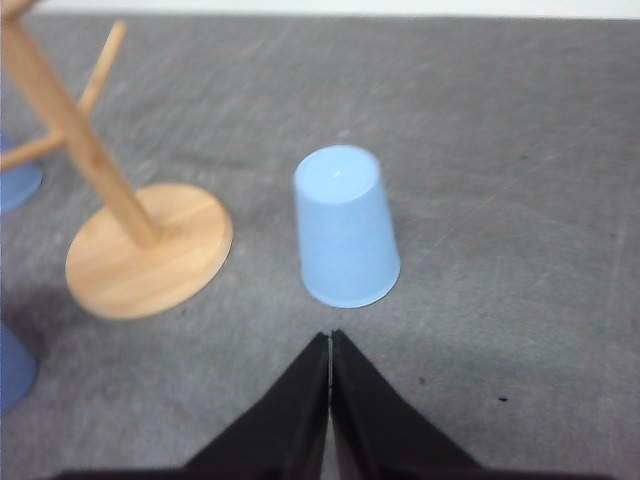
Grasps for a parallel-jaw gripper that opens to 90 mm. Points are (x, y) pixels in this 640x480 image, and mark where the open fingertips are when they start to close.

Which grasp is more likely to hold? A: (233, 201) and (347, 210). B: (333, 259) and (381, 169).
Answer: B

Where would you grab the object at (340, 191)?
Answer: [[283, 220], [401, 205]]

